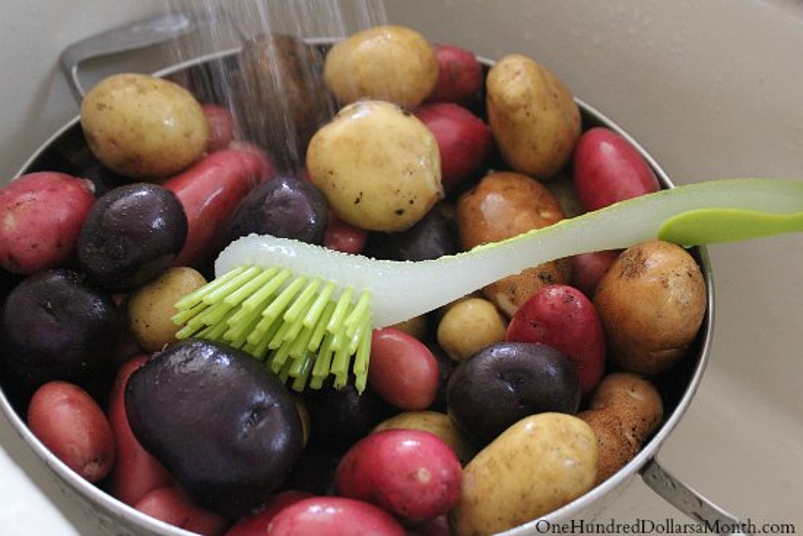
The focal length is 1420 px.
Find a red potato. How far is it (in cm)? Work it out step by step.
Position in the image: (129, 449)
Endpoints: (121, 365), (137, 500)
Span in the image = √((137 − 121)² + (500 − 365)²) = 136 px
Physical span ≈ 5.9 cm
Depth = focal length × physical span ÷ span in the image = 1420 × 5.9 ÷ 136 = 61.6 cm
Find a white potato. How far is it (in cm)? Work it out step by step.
Position in the image: (377, 167)
Endpoints: (323, 126), (431, 208)
Span in the image = √((431 − 323)² + (208 − 126)²) = 136 px
Physical span ≈ 6.5 cm
Depth = focal length × physical span ÷ span in the image = 1420 × 6.5 ÷ 136 = 67.9 cm
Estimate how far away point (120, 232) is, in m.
0.628
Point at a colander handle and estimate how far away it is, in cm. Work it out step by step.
Position in the image: (129, 41)
Endpoints: (62, 67), (213, 12)
Span in the image = √((213 − 62)² + (67 − 12)²) = 161 px
Physical span ≈ 9.2 cm
Depth = focal length × physical span ÷ span in the image = 1420 × 9.2 ÷ 161 = 81.1 cm
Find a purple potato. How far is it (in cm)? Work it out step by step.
Position in the image: (216, 424)
Endpoints: (148, 361), (281, 484)
Span in the image = √((281 − 148)² + (484 − 361)²) = 181 px
Physical span ≈ 7.3 cm
Depth = focal length × physical span ÷ span in the image = 1420 × 7.3 ÷ 181 = 57.3 cm
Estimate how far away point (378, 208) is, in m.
0.680
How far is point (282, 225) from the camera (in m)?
0.650
